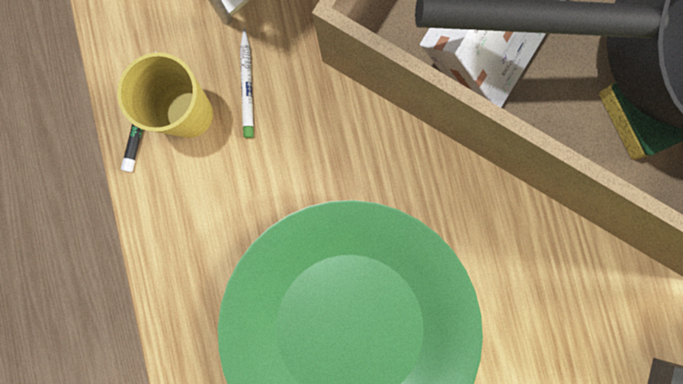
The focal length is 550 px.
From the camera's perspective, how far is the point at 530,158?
441 millimetres

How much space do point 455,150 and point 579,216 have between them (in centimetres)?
13.1

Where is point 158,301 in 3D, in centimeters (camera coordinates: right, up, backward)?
(-17.4, -10.4, -52.2)

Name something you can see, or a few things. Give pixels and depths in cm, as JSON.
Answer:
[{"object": "cup", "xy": [164, 97], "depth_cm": 51.4}, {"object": "pen", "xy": [246, 87], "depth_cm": 52.4}]

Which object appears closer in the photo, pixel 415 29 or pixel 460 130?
pixel 460 130

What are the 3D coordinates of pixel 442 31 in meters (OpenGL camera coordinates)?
(0.082, 0.130, -0.446)

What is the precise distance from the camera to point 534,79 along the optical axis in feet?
1.715

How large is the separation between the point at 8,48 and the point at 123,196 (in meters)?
1.089

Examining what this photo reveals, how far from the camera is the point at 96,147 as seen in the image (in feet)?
4.369

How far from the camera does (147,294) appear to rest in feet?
1.714

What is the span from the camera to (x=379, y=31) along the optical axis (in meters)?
0.531

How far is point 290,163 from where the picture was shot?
1.729 ft

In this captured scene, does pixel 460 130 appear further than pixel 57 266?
No

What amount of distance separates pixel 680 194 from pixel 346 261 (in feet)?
1.039

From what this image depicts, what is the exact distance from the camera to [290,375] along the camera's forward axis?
0.509 metres

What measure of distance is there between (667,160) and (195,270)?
17.94 inches

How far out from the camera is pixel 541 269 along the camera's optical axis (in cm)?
51.3
